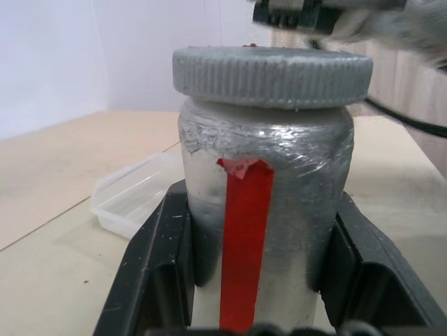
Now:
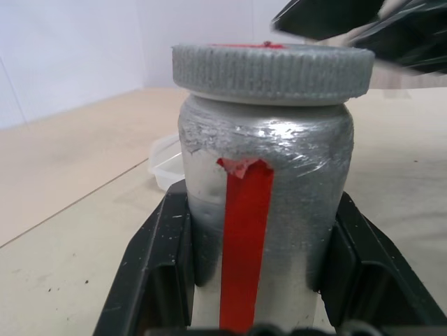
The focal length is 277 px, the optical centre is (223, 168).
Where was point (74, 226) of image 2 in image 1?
[0, 276]
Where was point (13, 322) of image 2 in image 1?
out of view
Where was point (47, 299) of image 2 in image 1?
out of view
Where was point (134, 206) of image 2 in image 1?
[73, 249]
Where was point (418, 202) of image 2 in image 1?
hidden
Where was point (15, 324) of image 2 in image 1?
out of view
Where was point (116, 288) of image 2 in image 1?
on the gripper
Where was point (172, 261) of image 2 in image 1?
on the gripper
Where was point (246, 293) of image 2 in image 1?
on the gripper
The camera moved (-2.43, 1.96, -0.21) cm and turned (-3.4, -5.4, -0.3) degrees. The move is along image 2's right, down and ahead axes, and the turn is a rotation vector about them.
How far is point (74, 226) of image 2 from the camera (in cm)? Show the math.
Same point in image 1: (0, 276)
Lens distortion: small
Without the rotation = (0, 276) rotated by (3.4, 5.4, 0.3) degrees = (43, 250)
Disparity in x = 43 - 74 = -31 px
Pixels from centre = 43 - 223 = -180 px
Depth = (focal length * move right - pixels from centre * move ahead) / disparity = (277 * (-2.43) - (-180) * (-0.21)) / (-31) = (-673.11 - 37.8) / (-31) = -710.91 / (-31) = 22.9 cm
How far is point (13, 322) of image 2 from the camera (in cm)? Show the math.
Same point in image 1: out of view, so can't triangulate
Depth by eye ≈ 14.7 cm
